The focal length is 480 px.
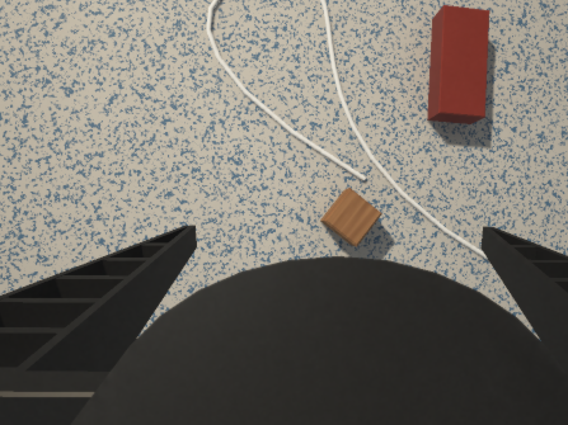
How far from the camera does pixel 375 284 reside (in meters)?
0.051

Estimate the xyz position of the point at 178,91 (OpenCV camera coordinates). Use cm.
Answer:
(-6.5, -7.6, 30.8)

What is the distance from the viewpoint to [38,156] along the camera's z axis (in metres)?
0.306

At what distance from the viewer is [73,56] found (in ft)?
1.008

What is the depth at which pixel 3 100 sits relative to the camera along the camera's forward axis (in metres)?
0.306

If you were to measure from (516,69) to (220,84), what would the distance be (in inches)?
7.90

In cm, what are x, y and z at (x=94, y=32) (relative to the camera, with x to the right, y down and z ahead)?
(-11.5, -11.1, 30.8)

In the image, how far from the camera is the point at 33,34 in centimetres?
30.7

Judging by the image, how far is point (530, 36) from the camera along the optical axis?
31.5cm

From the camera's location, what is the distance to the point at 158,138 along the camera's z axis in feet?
1.010

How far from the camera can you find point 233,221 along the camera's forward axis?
30.8 cm
